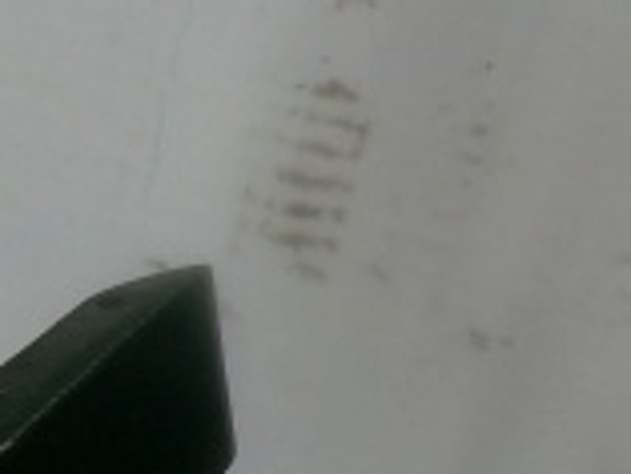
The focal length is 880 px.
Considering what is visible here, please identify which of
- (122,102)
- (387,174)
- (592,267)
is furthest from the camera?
(122,102)

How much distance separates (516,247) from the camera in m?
0.305

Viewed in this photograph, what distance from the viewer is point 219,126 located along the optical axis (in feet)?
1.119

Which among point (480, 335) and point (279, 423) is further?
point (279, 423)

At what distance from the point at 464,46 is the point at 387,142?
0.144ft

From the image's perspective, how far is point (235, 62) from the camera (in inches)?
13.30

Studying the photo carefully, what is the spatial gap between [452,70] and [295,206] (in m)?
0.076

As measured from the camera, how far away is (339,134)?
1.068 feet

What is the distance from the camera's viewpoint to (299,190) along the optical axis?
1.087 feet

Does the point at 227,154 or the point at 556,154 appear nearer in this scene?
the point at 556,154

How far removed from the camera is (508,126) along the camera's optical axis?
0.305 m

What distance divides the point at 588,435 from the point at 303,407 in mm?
107

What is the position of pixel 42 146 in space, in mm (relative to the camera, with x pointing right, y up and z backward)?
(-100, 34, -366)

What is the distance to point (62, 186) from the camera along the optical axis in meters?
0.364

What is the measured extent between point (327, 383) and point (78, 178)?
4.85 inches

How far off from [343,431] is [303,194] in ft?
0.293

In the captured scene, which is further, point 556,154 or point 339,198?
point 339,198

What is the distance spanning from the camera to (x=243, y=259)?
340 mm

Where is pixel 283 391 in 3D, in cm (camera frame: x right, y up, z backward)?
(-1.1, -5.8, -33.7)

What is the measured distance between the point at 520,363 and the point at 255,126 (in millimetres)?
130

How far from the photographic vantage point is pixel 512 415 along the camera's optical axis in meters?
0.308

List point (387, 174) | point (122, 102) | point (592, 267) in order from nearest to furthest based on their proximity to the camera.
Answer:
point (592, 267), point (387, 174), point (122, 102)

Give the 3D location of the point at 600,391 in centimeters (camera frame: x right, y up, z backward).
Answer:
(10.1, -5.5, -29.7)
